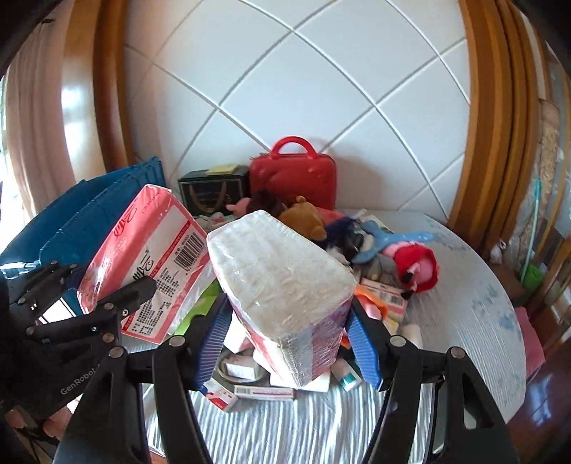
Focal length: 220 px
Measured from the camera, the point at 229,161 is 838 mm away.
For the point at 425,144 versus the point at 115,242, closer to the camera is the point at 115,242.
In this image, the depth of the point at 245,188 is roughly 772 mm.
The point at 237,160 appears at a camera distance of 835 mm.
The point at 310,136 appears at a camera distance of 762 mm.
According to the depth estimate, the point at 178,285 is 170 mm from the camera.
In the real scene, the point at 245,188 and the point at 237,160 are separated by 158 mm, point to point.
